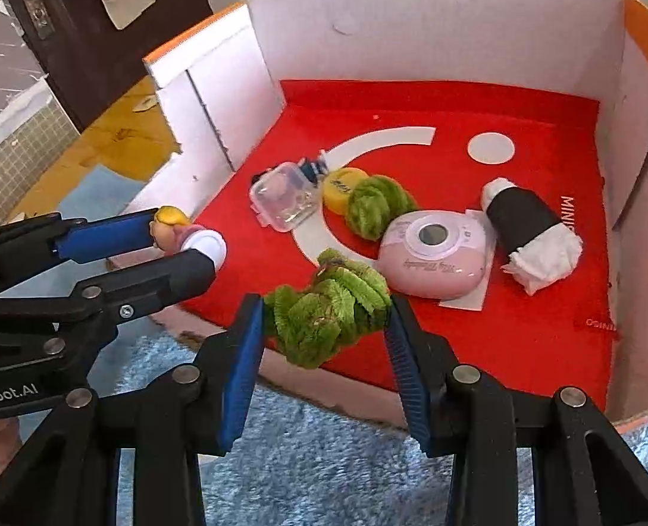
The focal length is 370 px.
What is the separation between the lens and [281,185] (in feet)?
0.672

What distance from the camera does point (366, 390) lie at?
15.0 cm

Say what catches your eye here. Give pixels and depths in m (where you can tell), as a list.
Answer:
- black-and-white roll (534, 227): 0.148 m
- fuzzy green toy (327, 306): 0.109 m
- blue towel (356, 495): 0.126 m
- yellow cap (343, 185): 0.206 m
- clear case (281, 196)

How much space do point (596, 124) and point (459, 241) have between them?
14.9cm

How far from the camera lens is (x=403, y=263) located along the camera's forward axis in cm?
15.5

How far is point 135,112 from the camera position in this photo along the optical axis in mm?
426

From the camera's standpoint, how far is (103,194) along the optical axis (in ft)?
1.007

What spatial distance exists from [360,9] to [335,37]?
0.031 m

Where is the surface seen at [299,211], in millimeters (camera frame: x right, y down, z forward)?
(-14, -30, 209)

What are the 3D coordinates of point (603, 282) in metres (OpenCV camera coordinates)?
(0.133, 0.015, 0.139)

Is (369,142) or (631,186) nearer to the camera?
(631,186)

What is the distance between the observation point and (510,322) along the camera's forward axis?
5.72 inches

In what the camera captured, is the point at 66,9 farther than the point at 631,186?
Yes

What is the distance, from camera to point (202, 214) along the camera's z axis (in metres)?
0.242

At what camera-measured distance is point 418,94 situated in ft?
0.770

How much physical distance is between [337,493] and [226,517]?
0.169 ft

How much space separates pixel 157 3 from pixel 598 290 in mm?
1587

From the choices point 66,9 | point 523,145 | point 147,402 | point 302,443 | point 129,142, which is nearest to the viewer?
point 147,402
